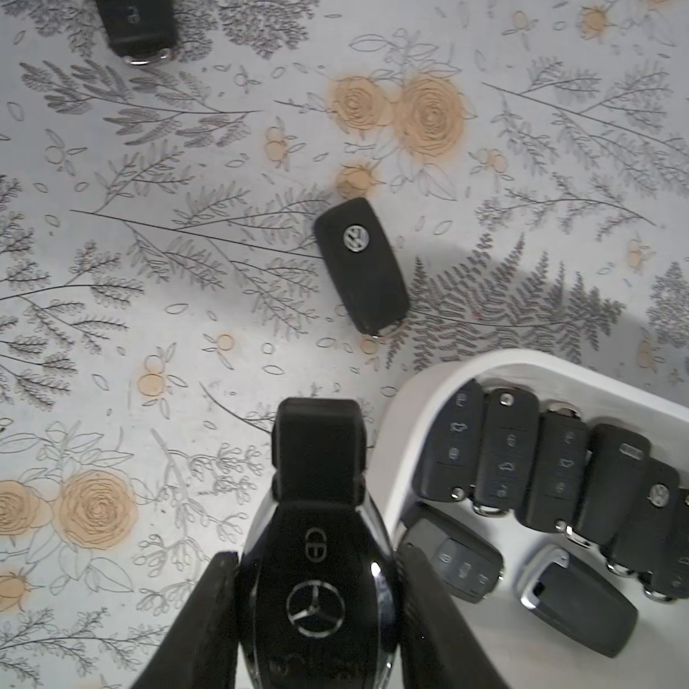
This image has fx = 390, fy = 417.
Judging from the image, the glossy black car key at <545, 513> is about 67 mm long.
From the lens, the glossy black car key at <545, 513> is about 221 mm away.
